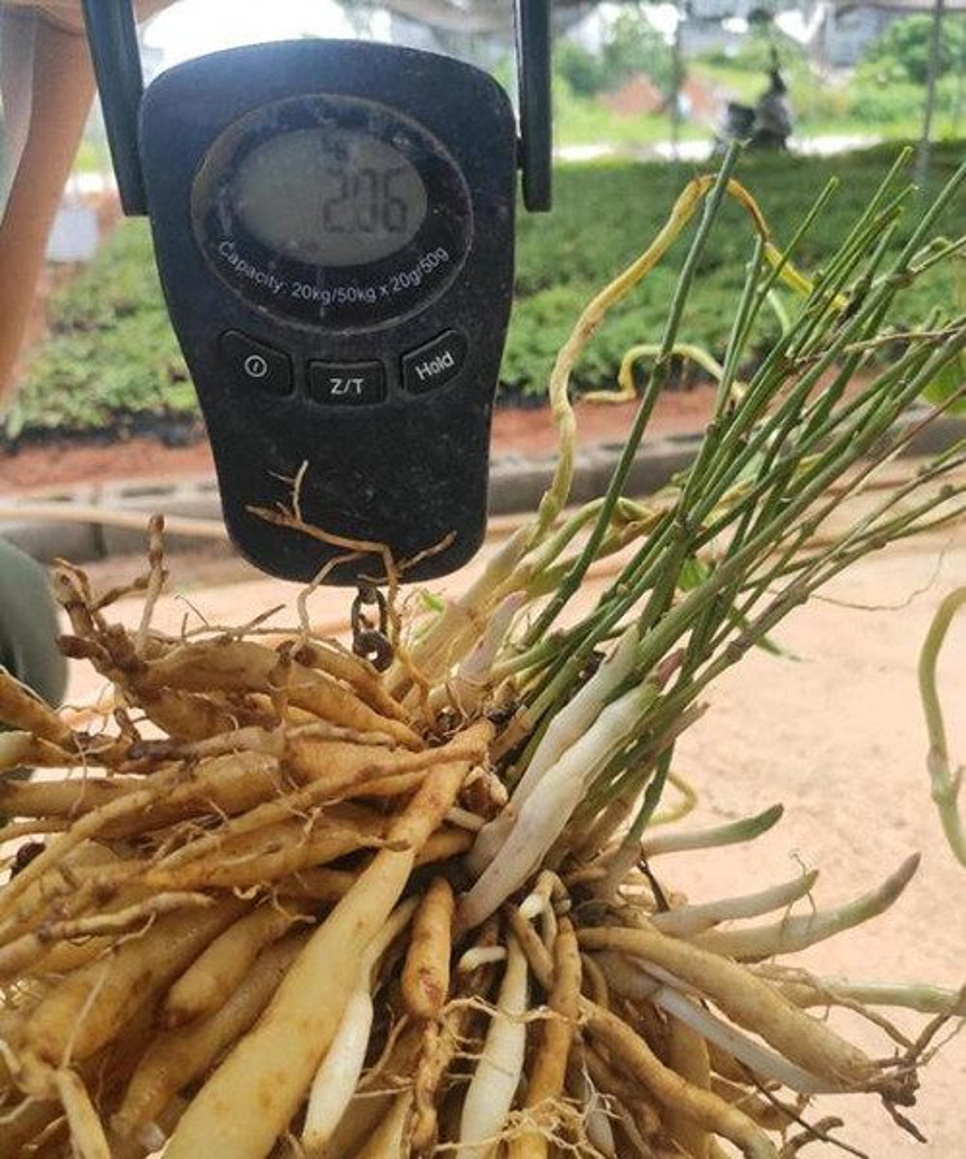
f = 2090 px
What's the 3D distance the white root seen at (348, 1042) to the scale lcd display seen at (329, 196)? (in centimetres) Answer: 16.0 cm
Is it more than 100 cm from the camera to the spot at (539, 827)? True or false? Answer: False
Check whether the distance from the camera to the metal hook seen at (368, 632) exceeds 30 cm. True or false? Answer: True
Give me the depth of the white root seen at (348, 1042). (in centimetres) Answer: 38.6 cm
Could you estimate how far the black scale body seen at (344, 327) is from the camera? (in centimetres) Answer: 41.0 cm
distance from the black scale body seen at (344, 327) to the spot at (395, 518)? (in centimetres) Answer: 4.0 cm
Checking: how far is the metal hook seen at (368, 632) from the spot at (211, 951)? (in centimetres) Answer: 8.4 cm
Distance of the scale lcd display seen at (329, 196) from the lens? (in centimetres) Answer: 40.2 cm
